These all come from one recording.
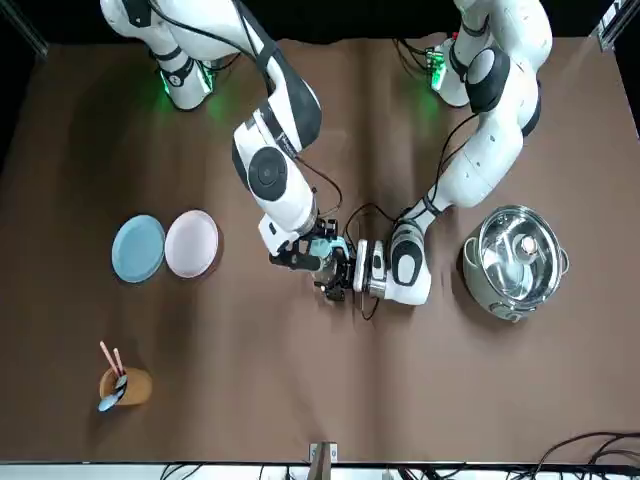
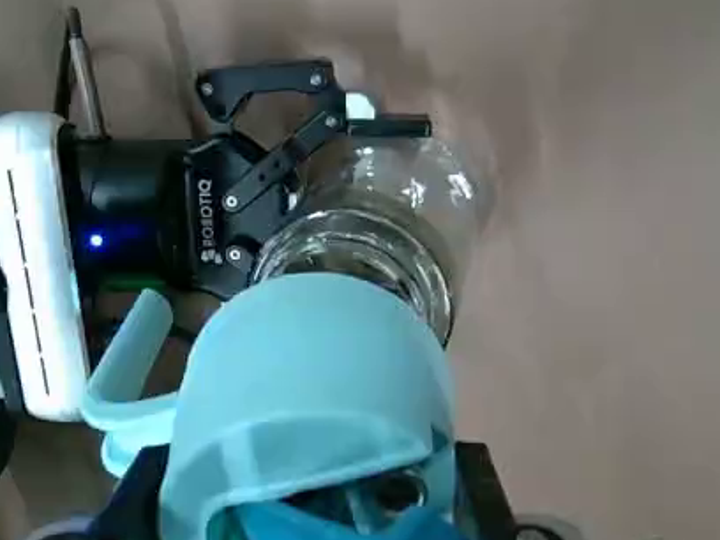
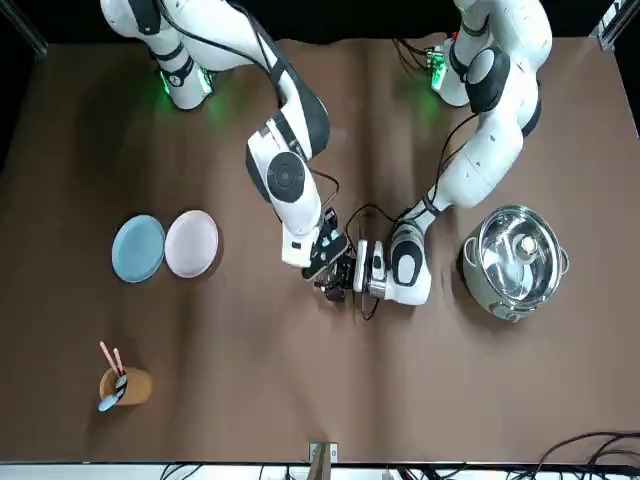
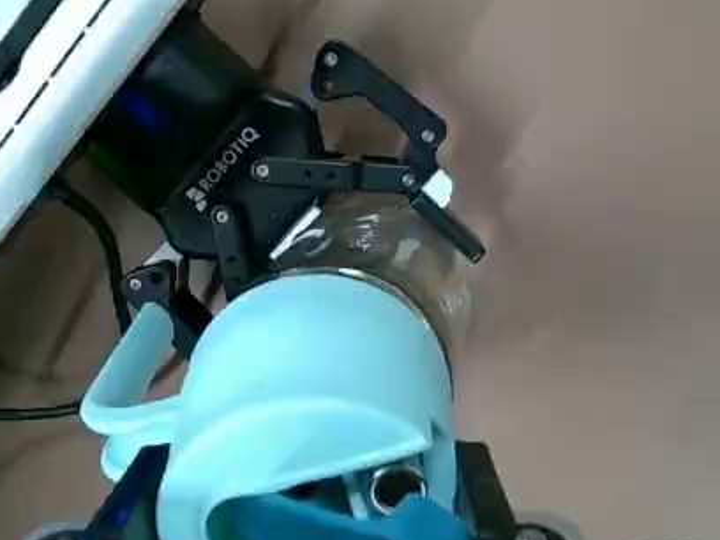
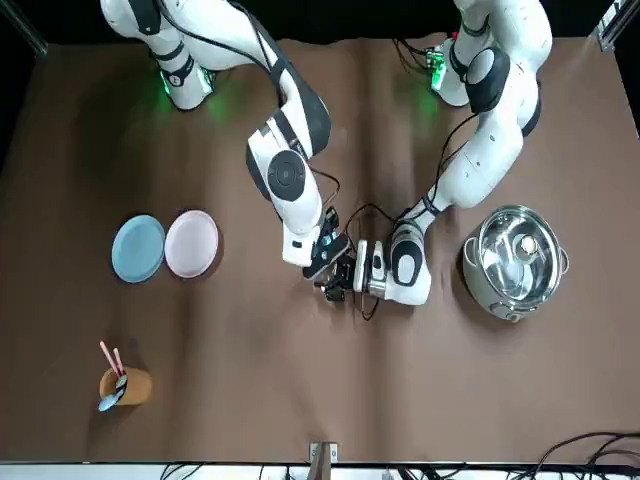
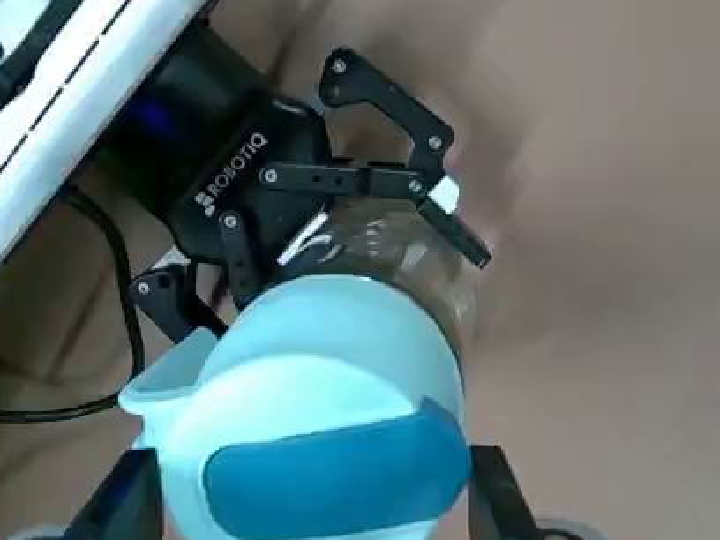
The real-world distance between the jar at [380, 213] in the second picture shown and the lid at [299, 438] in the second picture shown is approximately 13.9 cm.
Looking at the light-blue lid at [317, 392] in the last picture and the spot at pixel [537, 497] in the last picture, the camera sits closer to the light-blue lid at [317, 392] in the last picture.
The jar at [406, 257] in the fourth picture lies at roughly 23.9 cm from the camera.
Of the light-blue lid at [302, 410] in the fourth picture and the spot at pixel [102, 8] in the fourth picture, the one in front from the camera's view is the light-blue lid at [302, 410] in the fourth picture.
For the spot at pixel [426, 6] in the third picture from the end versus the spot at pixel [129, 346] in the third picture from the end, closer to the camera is the spot at pixel [129, 346] in the third picture from the end.
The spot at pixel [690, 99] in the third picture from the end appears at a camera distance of 29.4 cm.
